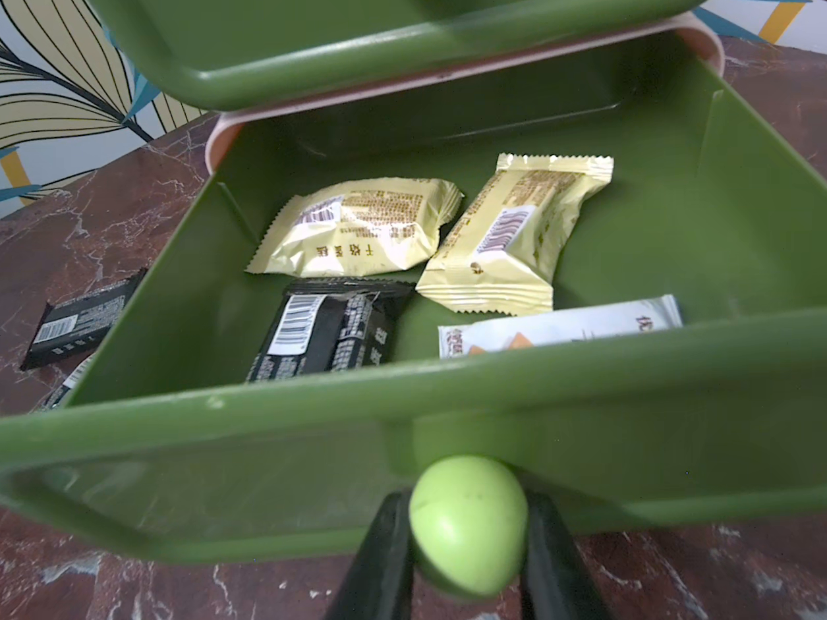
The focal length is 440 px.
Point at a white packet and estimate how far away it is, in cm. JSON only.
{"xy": [643, 315], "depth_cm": 13.7}
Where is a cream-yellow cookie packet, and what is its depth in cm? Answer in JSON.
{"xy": [489, 269], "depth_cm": 15.9}
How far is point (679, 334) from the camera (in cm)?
7.4
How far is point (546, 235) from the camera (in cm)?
17.1
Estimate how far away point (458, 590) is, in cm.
7.7
